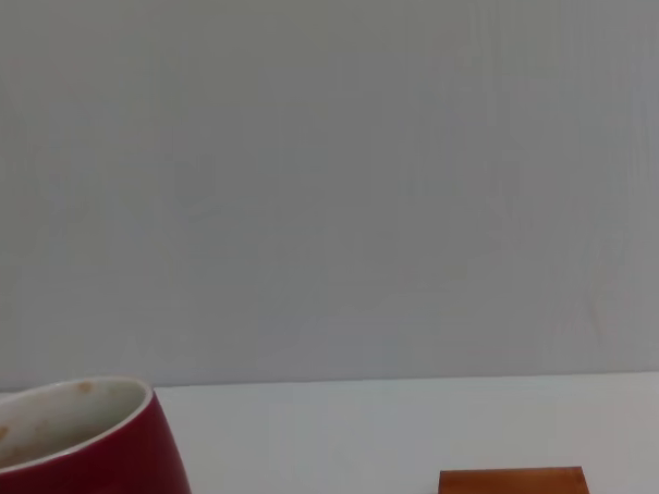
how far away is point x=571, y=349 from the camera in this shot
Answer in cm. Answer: 42.5 cm
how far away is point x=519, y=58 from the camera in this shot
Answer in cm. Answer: 38.8 cm
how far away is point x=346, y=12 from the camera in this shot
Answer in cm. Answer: 40.1 cm
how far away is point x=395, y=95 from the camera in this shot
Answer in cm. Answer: 40.8 cm
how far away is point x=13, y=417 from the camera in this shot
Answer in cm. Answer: 25.5 cm
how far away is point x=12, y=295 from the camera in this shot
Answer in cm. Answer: 51.3 cm
